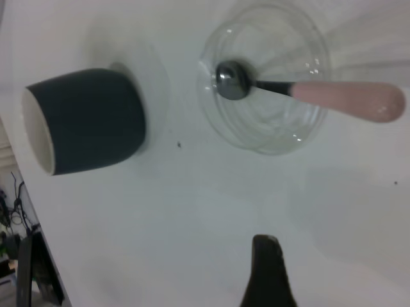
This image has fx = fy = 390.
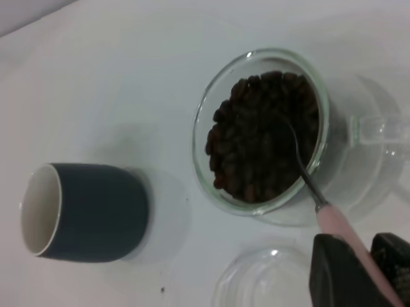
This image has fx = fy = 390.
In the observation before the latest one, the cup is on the left.
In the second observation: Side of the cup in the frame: left.
